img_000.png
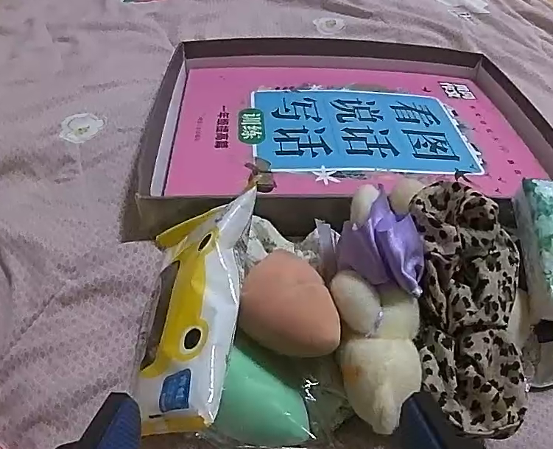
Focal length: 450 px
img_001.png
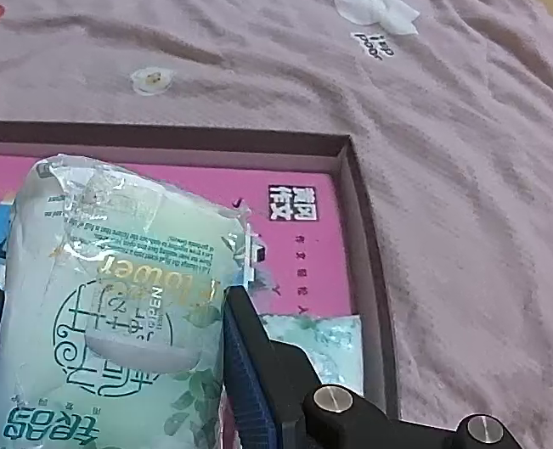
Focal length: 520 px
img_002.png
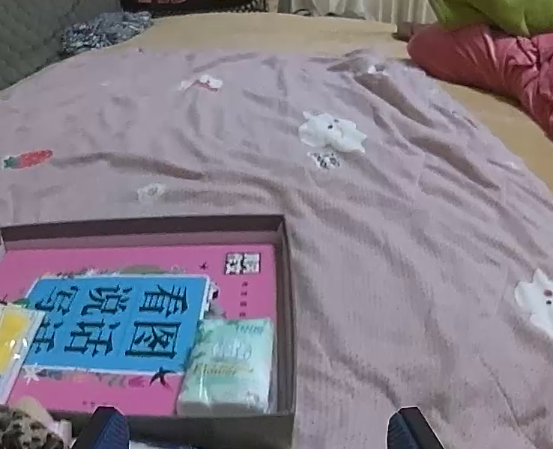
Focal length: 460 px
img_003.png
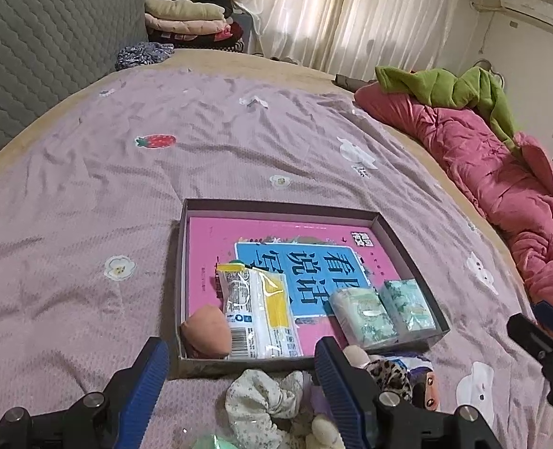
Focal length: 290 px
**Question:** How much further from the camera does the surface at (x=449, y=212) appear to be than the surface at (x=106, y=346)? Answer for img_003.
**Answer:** 387 mm.

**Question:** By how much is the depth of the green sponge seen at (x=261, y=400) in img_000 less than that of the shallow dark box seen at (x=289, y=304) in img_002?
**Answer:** 160 mm.

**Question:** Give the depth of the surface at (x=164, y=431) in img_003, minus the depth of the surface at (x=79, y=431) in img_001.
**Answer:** 82 mm.

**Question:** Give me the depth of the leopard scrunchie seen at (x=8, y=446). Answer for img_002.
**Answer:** 180 mm.

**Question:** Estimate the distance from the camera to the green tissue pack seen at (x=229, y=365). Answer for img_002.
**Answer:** 267 mm.

